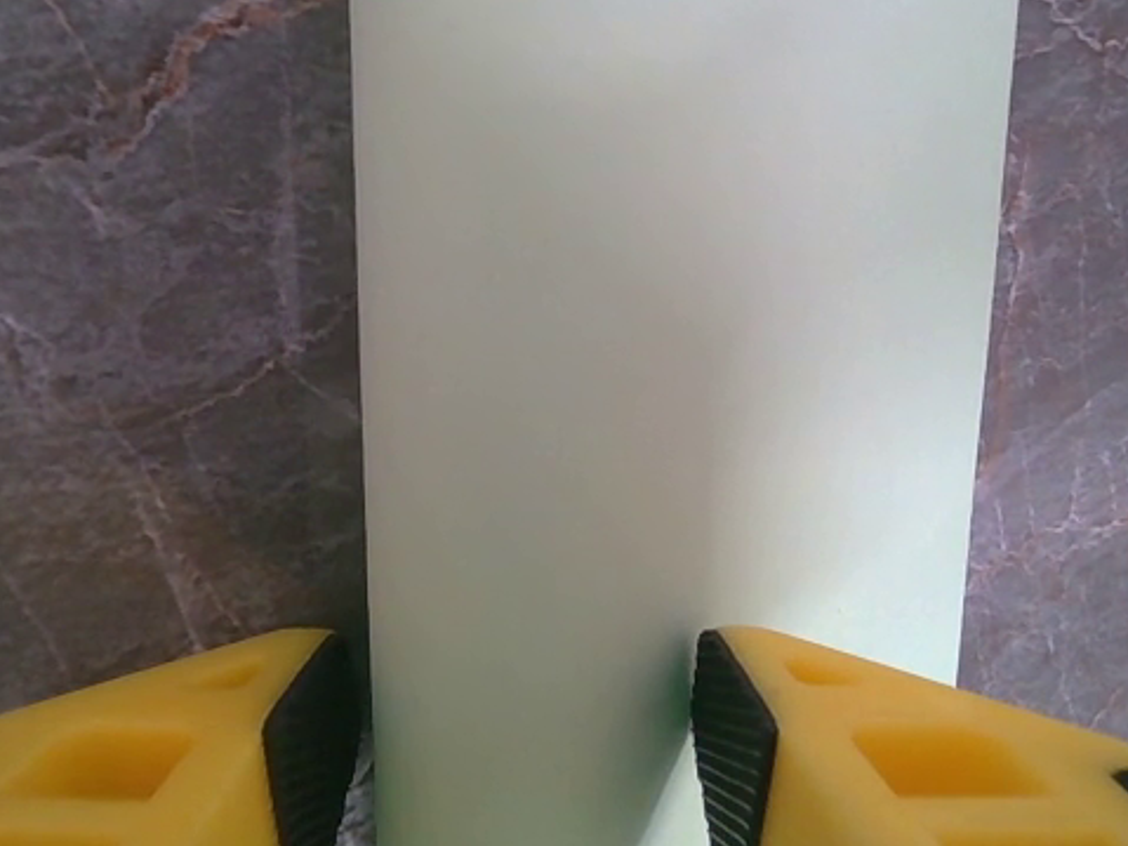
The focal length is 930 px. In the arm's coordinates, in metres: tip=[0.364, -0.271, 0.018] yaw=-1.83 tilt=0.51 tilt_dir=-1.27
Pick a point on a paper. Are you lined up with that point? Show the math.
Paper: at (684, 229)
Going straight down, the gripper lands at: (518, 668)
Gap right in the image ≈ 0.019 m
Gap up in the image ≈ 0.043 m
Image right, in the arm's axes = (cos(yaw), sin(yaw)) = (cos(-1.83), sin(-1.83)) = (-0.256, -0.967)
Image up, in the arm's axes = (-sin(yaw), cos(yaw)) = (0.967, -0.256)
Move = gap right × image right + gap up × image up = 0.019 × (-0.256, -0.967) + 0.043 × (0.967, -0.256) = (0.037, -0.029) m
Target = tip + move = (0.364, -0.271) + (0.037, -0.029) = (0.401, -0.300) m
Distance to move = √(0.037² + (-0.029)²) = 0.047 m
Lined up (within 0.02 m)? 0.047 ≥ 0.02, so no
